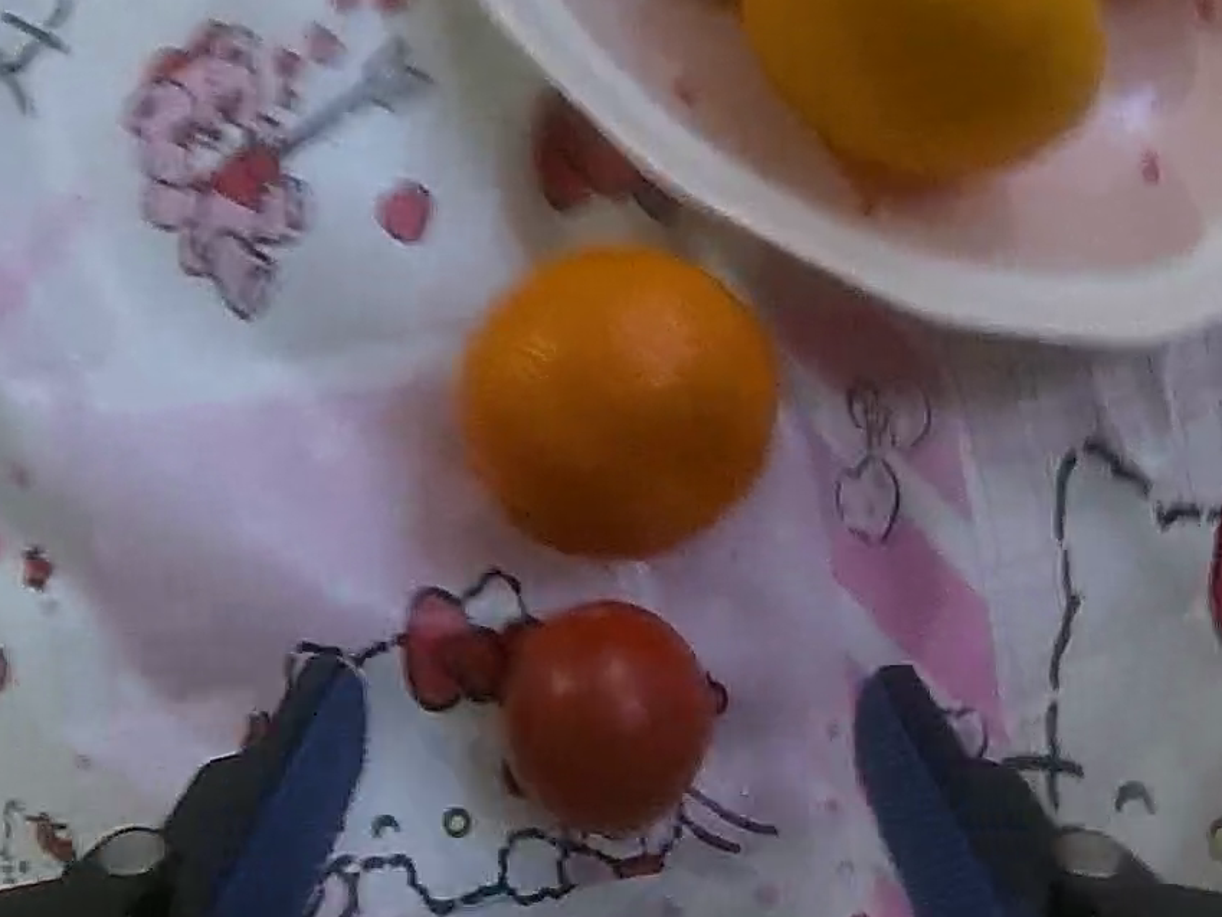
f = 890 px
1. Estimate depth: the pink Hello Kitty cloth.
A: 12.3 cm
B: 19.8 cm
A
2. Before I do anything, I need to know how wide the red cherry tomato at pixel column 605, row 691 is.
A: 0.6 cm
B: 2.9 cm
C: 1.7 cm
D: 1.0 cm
B
